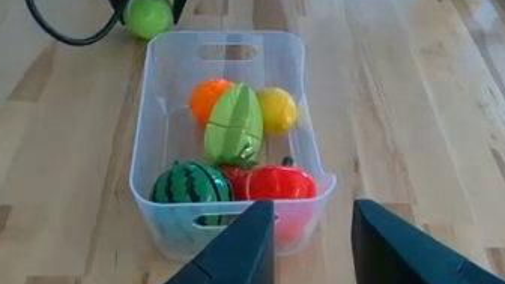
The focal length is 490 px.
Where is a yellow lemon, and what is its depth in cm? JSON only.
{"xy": [280, 110], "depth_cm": 41.2}
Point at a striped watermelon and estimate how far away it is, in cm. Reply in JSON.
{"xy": [193, 182], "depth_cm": 34.1}
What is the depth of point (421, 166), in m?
0.46
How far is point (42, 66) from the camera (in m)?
0.49
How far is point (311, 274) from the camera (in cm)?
36.9
